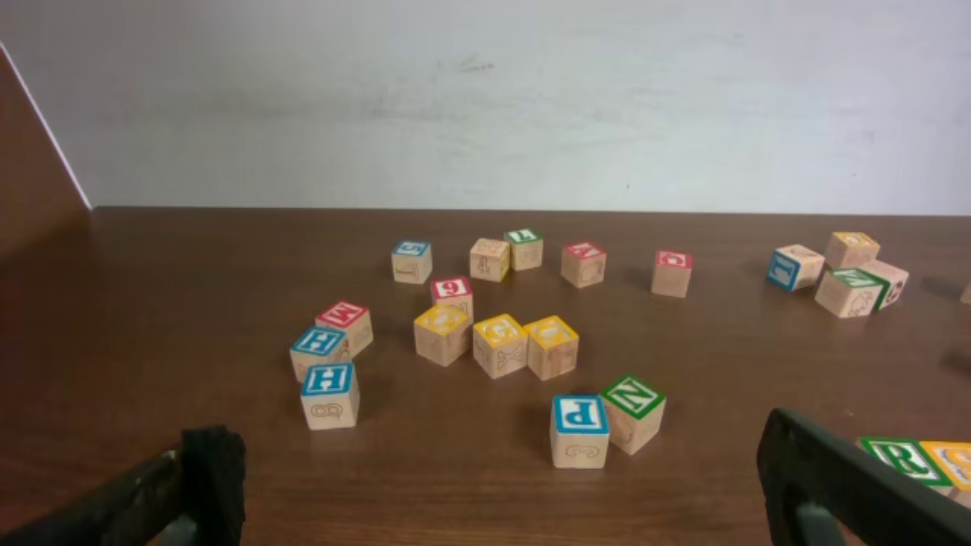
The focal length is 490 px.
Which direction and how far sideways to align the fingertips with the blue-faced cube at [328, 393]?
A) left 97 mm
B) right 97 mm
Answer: A) left 97 mm
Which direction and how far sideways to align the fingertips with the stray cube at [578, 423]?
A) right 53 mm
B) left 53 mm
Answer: A) right 53 mm
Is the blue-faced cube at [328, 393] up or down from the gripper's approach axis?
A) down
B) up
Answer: A) down
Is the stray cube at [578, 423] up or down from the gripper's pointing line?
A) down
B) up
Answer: A) down
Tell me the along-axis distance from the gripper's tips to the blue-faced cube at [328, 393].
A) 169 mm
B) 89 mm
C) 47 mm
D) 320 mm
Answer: A) 169 mm
